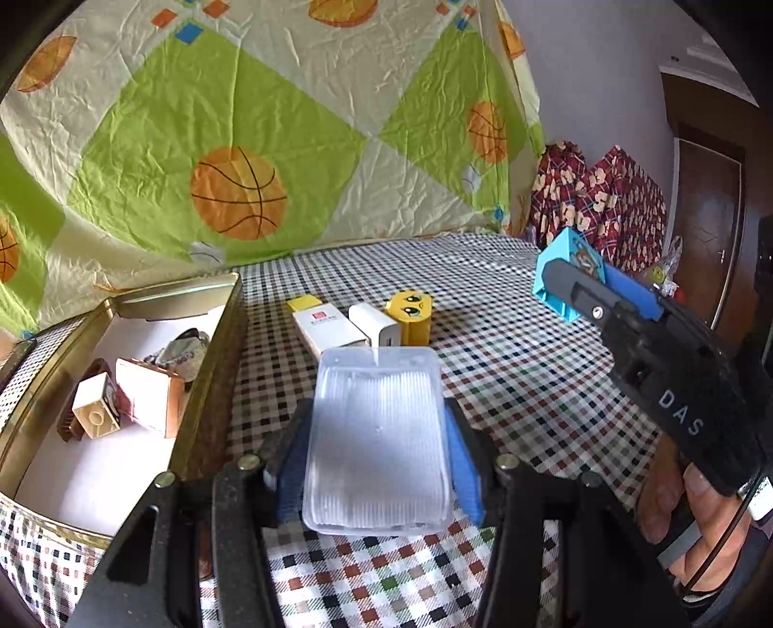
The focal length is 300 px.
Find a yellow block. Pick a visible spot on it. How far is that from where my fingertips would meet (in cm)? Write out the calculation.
Where the fingertips would meet: pixel (377, 407), depth: about 13.1 cm
Yellow block: pixel (409, 308), depth: about 25.9 cm
Ahead = object depth - fingertip depth = 25.9 - 13.1 = 12.8 cm
Right of the fingertips: about 2.8 cm
Down from the fingertips: about -5.4 cm
Distance = sqrt(ahead^2 + right^2 + down^2) = sqrt(12.8^2 + 2.8^2 + (-5.4)^2) = 14.2 cm
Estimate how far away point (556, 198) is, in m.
0.668
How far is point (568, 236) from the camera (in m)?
0.131
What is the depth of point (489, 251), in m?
0.531
